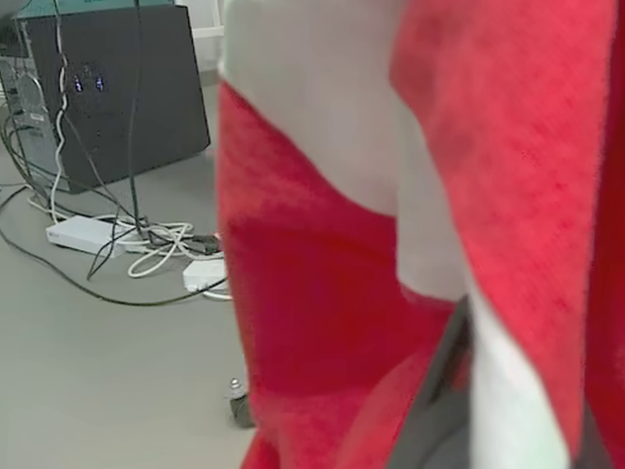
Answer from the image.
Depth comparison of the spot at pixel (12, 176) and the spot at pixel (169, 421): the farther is the spot at pixel (12, 176).
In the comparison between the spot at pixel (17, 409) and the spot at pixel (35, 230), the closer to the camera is the spot at pixel (17, 409).
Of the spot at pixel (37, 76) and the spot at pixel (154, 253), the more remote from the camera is the spot at pixel (37, 76).
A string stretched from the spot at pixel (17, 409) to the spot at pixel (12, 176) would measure one hundred sixteen centimetres.
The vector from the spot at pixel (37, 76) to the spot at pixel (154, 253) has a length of fifty-nine centimetres.
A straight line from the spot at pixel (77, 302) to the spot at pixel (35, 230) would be forty-six centimetres long.
